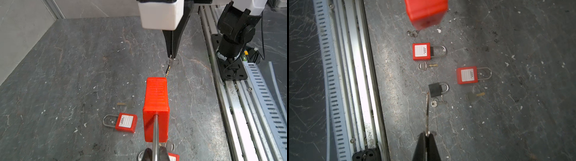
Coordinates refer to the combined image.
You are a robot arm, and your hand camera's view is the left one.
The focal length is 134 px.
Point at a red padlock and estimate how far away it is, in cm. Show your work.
Position in the image: (156, 109)
Edge pixels: (143, 109), (169, 110)
Apparent size = √((169 - 143)² + (110 - 109)²) = 26 px
True size ≈ 2.0 cm
Distance = focal length · true size / apparent size = 134 · 2.0 / 26 = 10.3 cm
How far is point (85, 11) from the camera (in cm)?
70.4
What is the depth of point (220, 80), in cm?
39.4
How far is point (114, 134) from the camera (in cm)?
33.1
